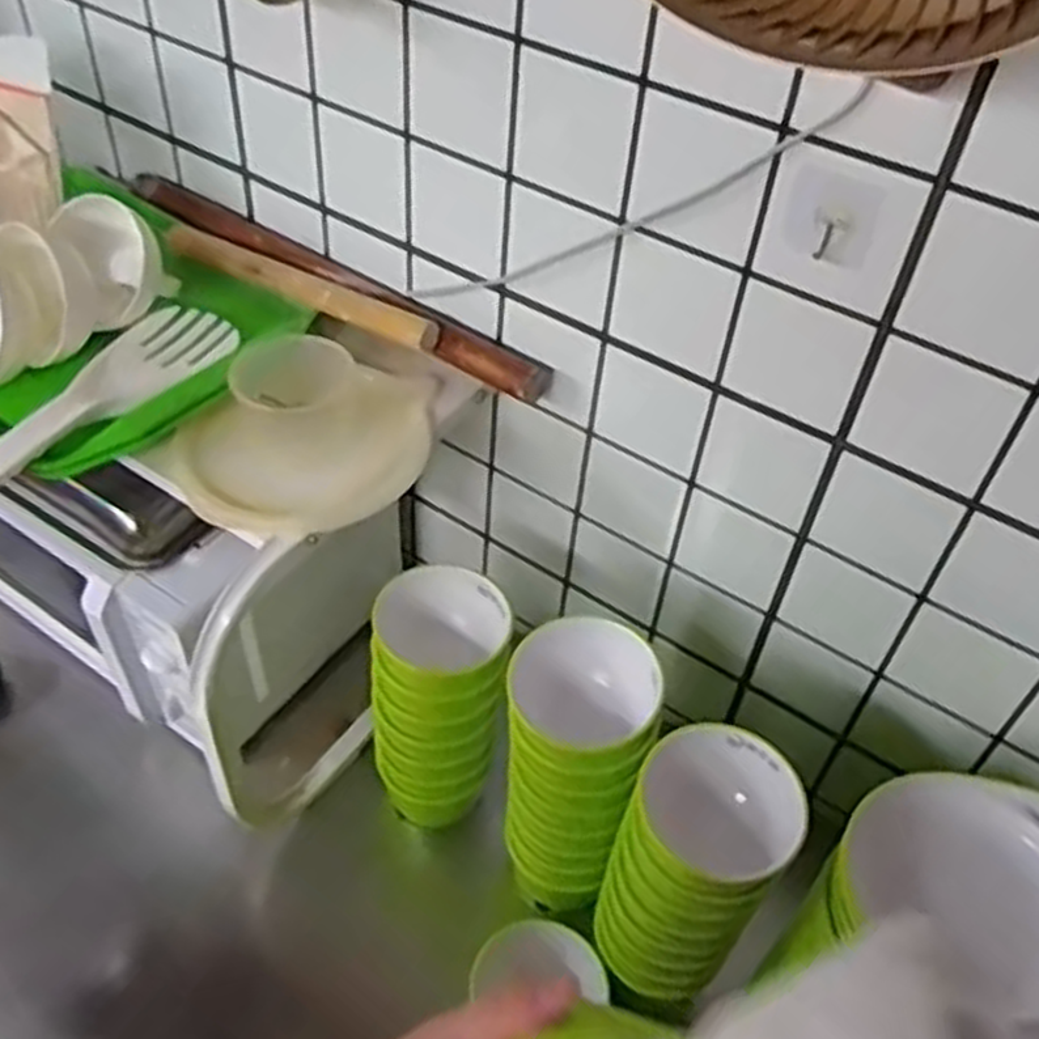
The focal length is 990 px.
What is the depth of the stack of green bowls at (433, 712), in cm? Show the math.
Edge pixels: (441, 565), (441, 829)
Actual span ~ 23.2 cm
Span in the image = 829 - 565 = 264 px
Distance = focal length * actual span / span in the image = 990 * 23.2 / 264 = 87.0 cm
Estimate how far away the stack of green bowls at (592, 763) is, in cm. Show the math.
Edge pixels: (587, 616), (581, 909)
Actual span ~ 23.7 cm
Span in the image = sqrt((587 - 581)**2 + (909 - 616)**2) = 293 px
Distance = focal length * actual span / span in the image = 990 * 23.7 / 293 = 80.1 cm
